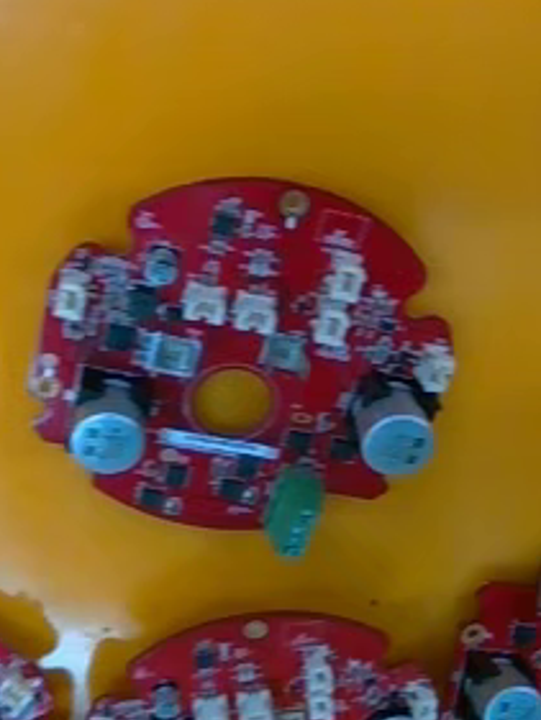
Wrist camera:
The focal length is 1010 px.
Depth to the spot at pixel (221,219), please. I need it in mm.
roughly 207 millimetres
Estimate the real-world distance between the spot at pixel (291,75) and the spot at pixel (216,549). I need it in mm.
roughly 117 millimetres
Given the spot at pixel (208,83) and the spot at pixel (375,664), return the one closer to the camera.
the spot at pixel (208,83)
